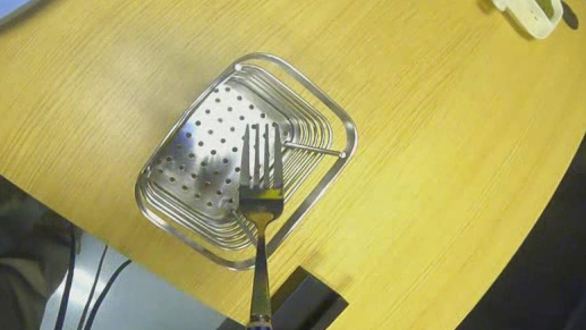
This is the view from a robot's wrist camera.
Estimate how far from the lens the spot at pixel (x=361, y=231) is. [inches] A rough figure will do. ~13 in
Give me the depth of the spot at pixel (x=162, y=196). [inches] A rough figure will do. ~10 in
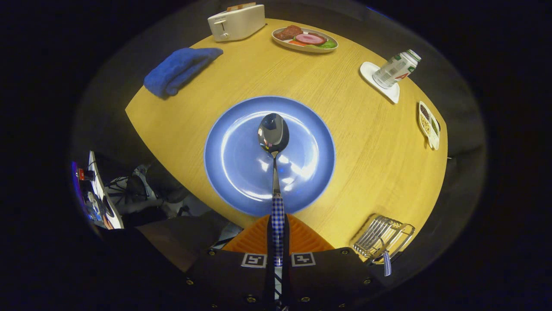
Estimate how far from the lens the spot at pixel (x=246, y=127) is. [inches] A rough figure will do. ~9 in
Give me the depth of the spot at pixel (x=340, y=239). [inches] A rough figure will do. ~9 in
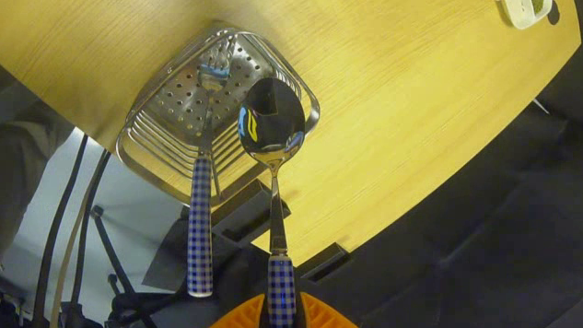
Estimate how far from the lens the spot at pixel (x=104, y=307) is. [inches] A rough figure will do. ~65 in
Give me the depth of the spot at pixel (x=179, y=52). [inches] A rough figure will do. ~9 in
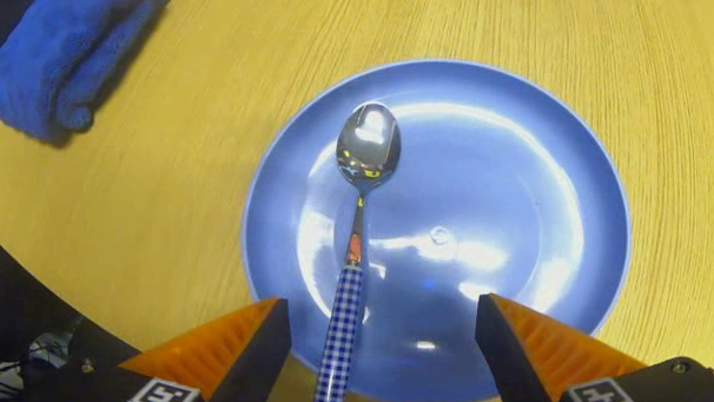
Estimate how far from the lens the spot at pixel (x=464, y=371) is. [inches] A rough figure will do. ~7 in
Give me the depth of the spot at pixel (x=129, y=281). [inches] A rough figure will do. ~9 in
